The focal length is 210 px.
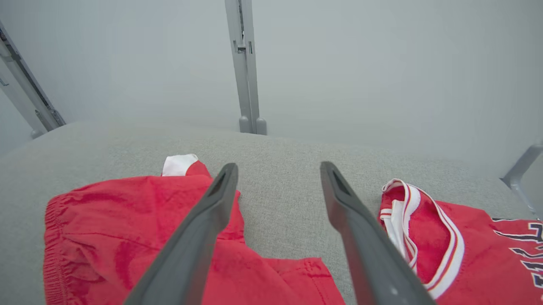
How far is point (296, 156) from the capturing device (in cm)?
41.2

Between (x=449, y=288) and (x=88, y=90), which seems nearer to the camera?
(x=449, y=288)

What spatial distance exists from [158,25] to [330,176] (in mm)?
831

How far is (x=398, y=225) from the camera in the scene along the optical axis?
0.799ft

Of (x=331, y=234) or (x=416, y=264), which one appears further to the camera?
(x=331, y=234)

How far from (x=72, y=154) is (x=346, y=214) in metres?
0.571

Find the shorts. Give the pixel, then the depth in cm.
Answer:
[127,228], 23.2 cm

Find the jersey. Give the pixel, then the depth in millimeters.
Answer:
(466,249), 218 millimeters

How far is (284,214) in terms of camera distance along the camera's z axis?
29.7 cm

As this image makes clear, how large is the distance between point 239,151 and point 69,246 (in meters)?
0.279

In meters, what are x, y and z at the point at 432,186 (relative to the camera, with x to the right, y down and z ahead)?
(0.267, 0.057, 0.341)

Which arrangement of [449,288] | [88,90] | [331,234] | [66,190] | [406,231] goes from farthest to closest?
[88,90], [66,190], [331,234], [406,231], [449,288]

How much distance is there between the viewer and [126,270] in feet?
0.690

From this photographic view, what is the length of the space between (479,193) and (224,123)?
77.8 centimetres

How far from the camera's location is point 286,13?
58.5 cm

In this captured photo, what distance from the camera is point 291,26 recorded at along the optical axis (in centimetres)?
60.1

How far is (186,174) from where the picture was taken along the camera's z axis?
0.299m

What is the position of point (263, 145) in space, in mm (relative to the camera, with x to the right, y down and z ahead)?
(-17, -13, 443)

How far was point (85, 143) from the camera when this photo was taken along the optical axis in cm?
46.5
